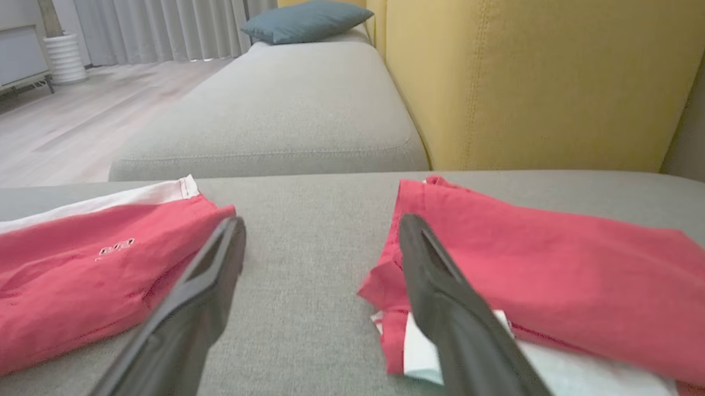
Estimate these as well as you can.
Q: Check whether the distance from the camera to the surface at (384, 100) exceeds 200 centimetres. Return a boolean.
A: false
